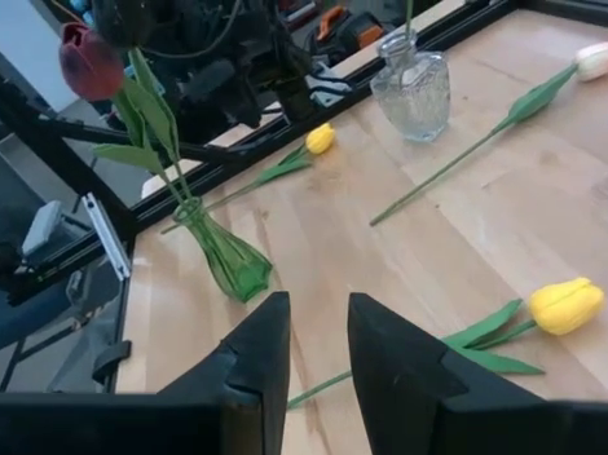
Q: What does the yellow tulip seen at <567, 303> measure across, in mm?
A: 30
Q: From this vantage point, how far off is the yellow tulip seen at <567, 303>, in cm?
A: 27.9
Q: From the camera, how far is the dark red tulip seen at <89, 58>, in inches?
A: 10.3
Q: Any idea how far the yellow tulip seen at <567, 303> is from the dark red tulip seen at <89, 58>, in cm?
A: 35.1
